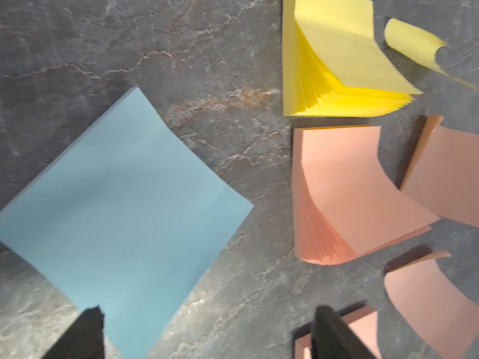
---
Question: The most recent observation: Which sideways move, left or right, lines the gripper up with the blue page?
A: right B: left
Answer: B

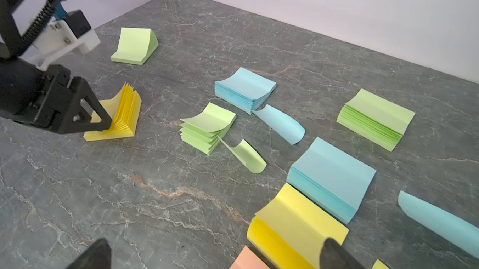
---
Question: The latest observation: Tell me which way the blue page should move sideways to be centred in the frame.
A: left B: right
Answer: A

